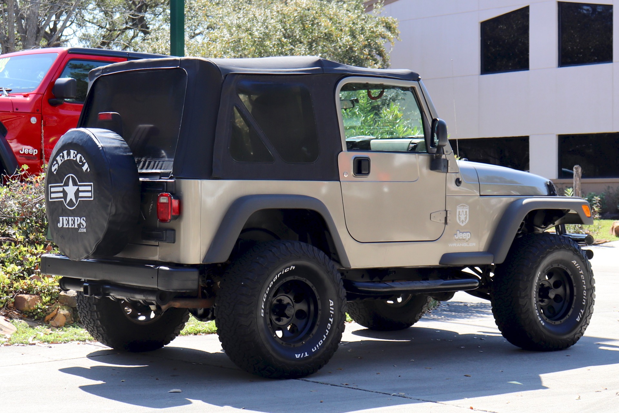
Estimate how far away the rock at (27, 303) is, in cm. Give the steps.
Opposite edges: (14, 299), (41, 300)
True size ~ 24.9 cm
Apparent size = sqrt((41 - 14)**2 + (300 - 299)**2) = 27 px
Focal length ~ 780 px
Distance from the camera = focal length * true size / apparent size = 780 * 24.9 / 27 = 719.3 cm
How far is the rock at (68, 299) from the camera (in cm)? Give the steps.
Opposite edges: (57, 298), (76, 298)
True size ~ 17.2 cm
Apparent size = 76 - 57 = 19 px
Distance from the camera = focal length * true size / apparent size = 780 * 17.2 / 19 = 706.1 cm
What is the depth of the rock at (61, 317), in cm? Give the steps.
Opposite edges: (48, 321), (73, 321)
True size ~ 23.5 cm
Apparent size = 73 - 48 = 25 px
Distance from the camera = focal length * true size / apparent size = 780 * 23.5 / 25 = 733.2 cm
